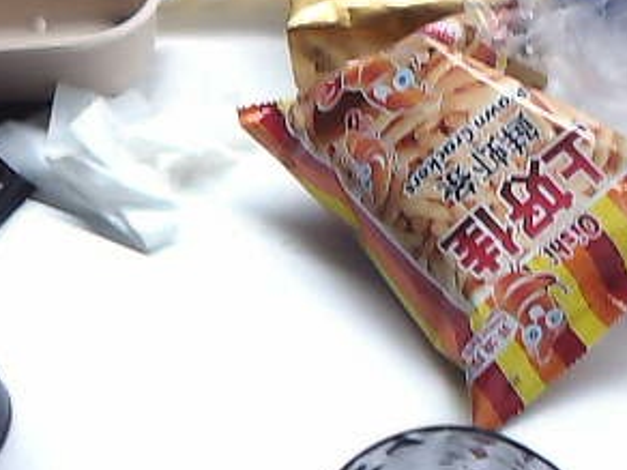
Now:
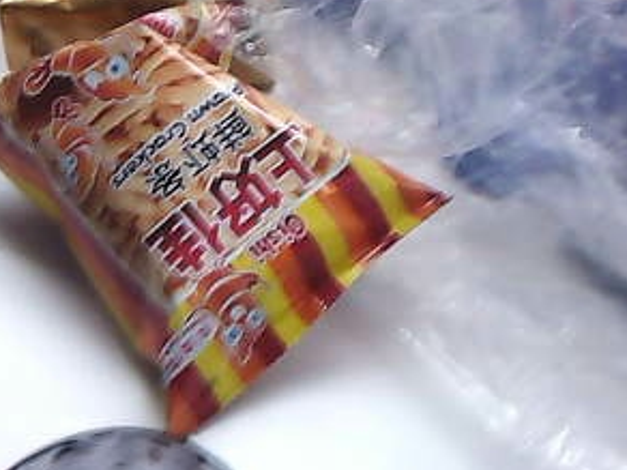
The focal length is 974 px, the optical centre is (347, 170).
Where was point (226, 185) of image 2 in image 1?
[517, 188]
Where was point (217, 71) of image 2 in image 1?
[497, 75]
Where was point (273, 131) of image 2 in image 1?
[560, 132]
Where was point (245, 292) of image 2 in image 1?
[543, 293]
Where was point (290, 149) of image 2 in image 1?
[578, 148]
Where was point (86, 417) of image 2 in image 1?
[399, 415]
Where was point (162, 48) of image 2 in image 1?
[445, 57]
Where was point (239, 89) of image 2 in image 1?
[522, 91]
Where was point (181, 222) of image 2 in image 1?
[474, 225]
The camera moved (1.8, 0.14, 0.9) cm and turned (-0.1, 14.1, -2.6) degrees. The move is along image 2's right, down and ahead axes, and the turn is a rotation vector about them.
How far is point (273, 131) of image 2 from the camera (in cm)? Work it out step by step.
In image 1: (560, 132)
Lens distortion: small
With the camera's turn undone = (560, 132) rotated by (0.1, -14.1, 2.6) degrees = (319, 135)
Disparity in x = 319 - 273 = 46 px
Pixels from centre = 319 - 347 = -28 px
Depth = (focal length × move right - pixels from centre × move ahead) / disparity = (974 × 1.8 - (-28) × 0.9) / 46 = (1753.2 - (-25.2)) / 46 = 1778.4 / 46 = 38.7 cm
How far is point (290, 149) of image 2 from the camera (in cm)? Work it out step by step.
In image 1: (578, 148)
Lens distortion: small
With the camera's turn undone = (578, 148) rotated by (0.1, -14.1, 2.6) degrees = (335, 152)
Disparity in x = 335 - 290 = 45 px
Pixels from centre = 335 - 347 = -12 px
Depth = (focal length × move right - pixels from centre × move ahead) / disparity = (974 × 1.8 - (-12) × 0.9) / 45 = (1753.2 - (-10.8)) / 45 = 1764 / 45 = 39.2 cm
